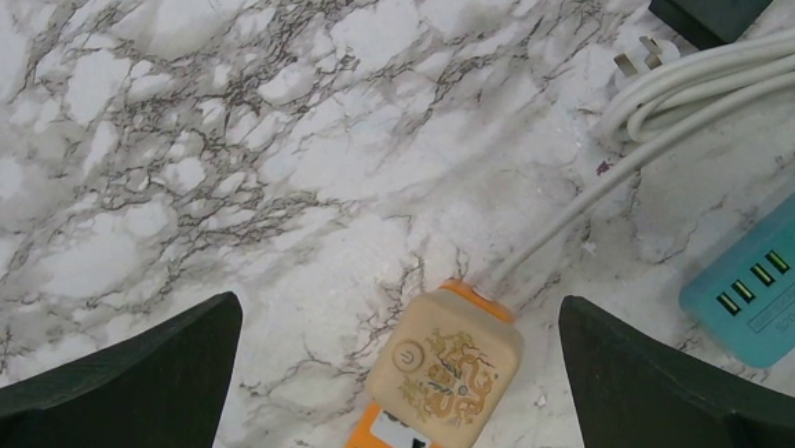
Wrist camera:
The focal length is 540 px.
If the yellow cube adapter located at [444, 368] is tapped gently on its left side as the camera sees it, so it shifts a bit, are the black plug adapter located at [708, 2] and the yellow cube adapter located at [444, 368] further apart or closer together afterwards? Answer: closer together
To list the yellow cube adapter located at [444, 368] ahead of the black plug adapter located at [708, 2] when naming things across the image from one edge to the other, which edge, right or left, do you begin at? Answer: left
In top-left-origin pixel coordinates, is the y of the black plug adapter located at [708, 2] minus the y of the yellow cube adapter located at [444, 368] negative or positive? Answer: negative
